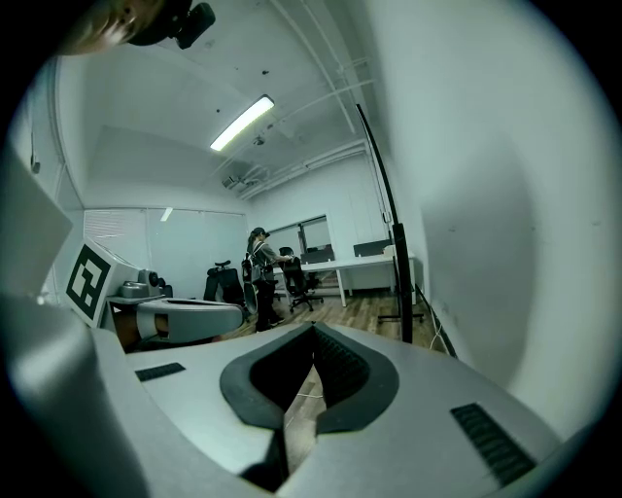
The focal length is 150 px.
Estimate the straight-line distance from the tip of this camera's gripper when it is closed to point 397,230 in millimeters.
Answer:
495

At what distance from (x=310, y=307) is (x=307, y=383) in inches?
62.23

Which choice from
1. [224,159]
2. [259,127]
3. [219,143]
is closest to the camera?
[219,143]

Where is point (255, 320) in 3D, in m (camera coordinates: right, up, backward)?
(-1.032, -1.339, -2.433)

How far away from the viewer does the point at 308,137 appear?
2859 millimetres

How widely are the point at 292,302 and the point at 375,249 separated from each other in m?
2.028

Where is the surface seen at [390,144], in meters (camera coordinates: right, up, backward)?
(1.383, 1.811, -2.077)

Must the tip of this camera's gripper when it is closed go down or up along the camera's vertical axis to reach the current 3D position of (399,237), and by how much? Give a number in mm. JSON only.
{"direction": "up", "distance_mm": 87}

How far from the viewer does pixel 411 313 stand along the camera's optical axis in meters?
0.474

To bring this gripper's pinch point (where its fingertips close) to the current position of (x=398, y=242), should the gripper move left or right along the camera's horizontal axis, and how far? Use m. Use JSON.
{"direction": "right", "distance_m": 0.317}

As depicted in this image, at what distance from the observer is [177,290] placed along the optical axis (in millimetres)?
2079

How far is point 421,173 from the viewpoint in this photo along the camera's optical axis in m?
1.205

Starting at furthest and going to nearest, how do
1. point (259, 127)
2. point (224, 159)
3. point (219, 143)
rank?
point (224, 159)
point (259, 127)
point (219, 143)

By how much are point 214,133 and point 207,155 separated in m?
0.896

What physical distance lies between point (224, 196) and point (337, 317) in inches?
148.43

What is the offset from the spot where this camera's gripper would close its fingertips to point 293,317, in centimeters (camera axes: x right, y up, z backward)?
(-29.5, -116.3, -228.8)

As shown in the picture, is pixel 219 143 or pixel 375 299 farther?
pixel 375 299

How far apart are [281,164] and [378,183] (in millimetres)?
2350

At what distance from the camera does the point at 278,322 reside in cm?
229.4

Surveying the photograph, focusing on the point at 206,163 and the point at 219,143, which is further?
the point at 206,163

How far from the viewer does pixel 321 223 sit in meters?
3.210

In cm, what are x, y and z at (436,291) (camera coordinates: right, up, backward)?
(141.9, -49.5, -132.3)

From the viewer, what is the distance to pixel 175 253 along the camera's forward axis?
2.195 m

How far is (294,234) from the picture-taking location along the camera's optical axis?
3532mm

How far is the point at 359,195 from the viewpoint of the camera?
273.5cm

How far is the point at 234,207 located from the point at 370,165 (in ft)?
11.146
